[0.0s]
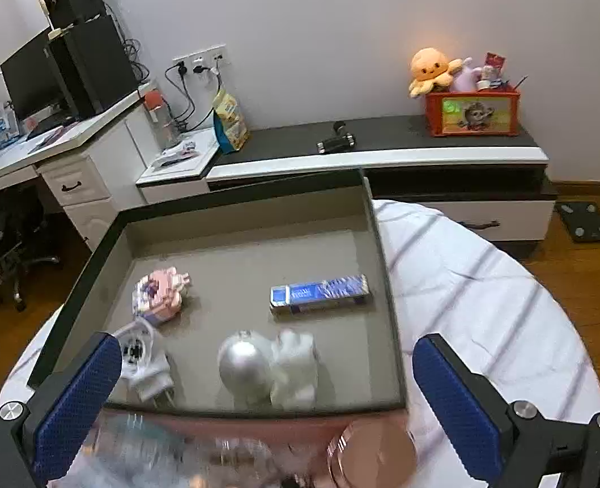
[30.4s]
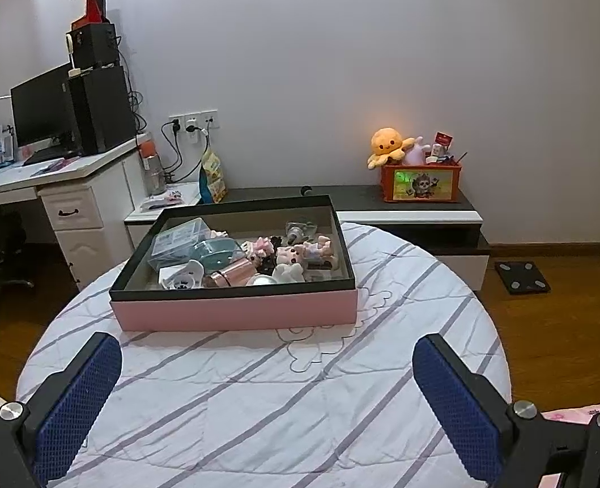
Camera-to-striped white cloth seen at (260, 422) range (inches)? 10.7 in
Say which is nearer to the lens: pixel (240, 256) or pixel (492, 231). Pixel (240, 256)
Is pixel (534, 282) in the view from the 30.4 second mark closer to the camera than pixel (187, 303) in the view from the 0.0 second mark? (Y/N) N
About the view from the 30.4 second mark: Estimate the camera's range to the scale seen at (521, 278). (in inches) 58.4 in
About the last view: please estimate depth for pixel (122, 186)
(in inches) 53.1 in
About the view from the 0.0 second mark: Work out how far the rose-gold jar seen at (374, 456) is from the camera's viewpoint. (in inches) 5.8 in
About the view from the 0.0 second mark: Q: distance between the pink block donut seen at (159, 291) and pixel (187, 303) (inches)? 1.2 in
